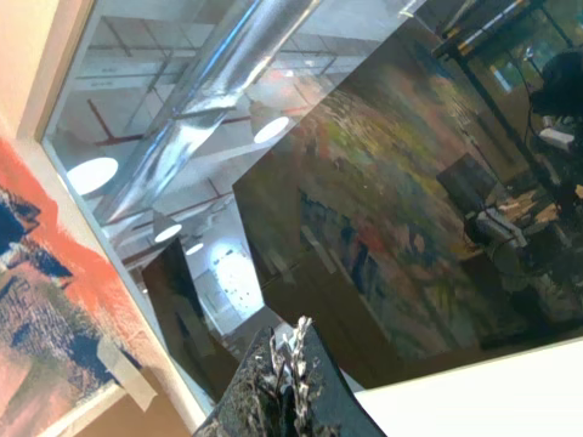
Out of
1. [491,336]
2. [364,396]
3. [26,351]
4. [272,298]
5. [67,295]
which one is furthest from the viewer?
[67,295]

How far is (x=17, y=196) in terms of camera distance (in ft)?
3.225

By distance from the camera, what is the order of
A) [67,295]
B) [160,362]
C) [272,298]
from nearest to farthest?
[272,298] → [67,295] → [160,362]

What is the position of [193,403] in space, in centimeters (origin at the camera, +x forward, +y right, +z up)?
(100.0, -25.1, -47.5)

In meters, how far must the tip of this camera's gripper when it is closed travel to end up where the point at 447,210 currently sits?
0.507

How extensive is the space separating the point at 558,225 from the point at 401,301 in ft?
0.777

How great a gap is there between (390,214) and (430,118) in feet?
0.482

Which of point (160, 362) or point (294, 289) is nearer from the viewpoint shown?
point (294, 289)

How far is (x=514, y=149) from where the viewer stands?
0.492m

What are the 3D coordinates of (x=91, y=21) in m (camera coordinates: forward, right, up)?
(0.884, -0.461, 0.456)

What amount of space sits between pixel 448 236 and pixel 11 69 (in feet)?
3.662

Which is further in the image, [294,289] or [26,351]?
[26,351]

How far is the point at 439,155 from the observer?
21.09 inches

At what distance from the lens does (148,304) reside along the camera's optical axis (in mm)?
1021

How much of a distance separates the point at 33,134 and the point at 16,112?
73 mm

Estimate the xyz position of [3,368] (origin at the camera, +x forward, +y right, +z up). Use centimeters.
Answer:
(79.0, -59.9, -31.2)

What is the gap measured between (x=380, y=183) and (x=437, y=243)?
11.7 cm

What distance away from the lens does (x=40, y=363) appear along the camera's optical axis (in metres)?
0.835

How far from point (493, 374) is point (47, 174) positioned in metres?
1.138

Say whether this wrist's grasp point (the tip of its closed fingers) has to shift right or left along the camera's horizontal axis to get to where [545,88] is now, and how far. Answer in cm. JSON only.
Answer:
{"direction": "right", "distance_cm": 29.5}

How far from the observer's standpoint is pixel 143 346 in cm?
99.6

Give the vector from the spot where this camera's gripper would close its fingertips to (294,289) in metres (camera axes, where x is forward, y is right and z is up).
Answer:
(0.631, 0.009, -0.096)

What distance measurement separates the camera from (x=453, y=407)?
1.823 feet

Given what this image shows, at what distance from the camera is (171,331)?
3.240 ft

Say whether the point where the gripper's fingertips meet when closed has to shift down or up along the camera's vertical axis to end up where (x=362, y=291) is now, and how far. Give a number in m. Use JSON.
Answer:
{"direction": "down", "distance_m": 0.086}

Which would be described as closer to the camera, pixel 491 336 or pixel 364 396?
pixel 491 336

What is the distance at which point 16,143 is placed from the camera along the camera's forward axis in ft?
3.454
